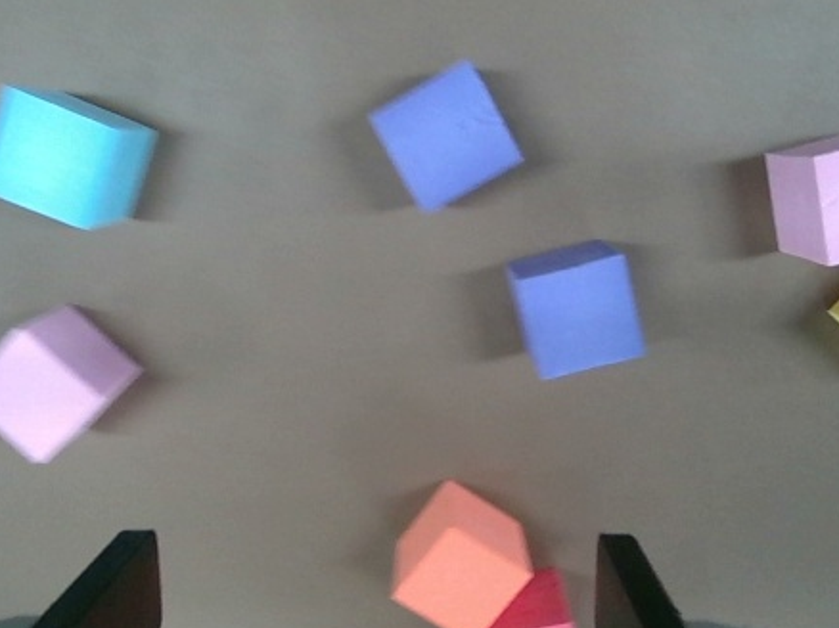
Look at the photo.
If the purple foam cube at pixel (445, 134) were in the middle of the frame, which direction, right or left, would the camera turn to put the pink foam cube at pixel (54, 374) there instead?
Left.
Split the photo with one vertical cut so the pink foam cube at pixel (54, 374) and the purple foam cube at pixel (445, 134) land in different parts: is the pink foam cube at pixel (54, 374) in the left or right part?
Left.
